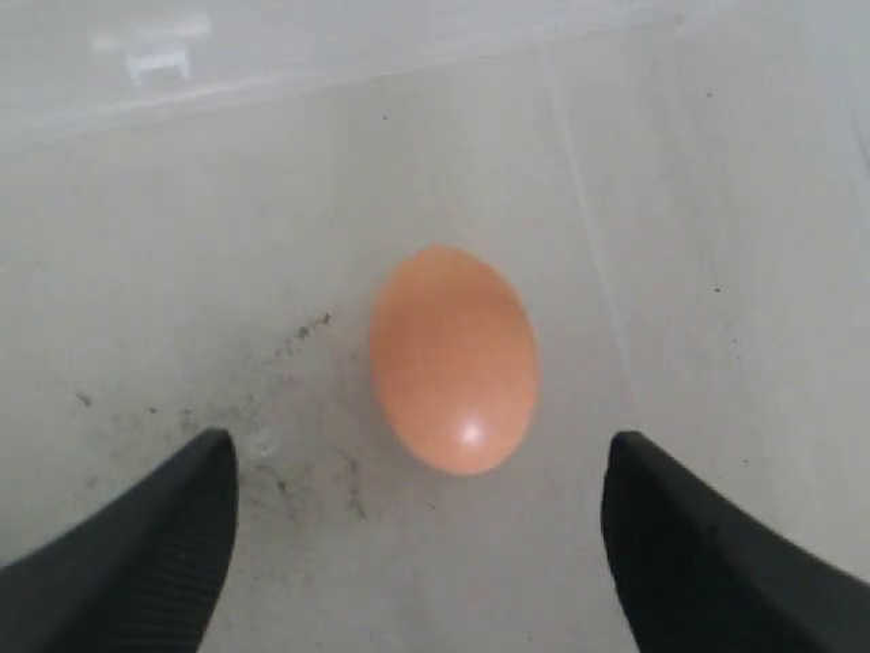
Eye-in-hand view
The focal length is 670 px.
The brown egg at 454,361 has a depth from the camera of 16 cm.
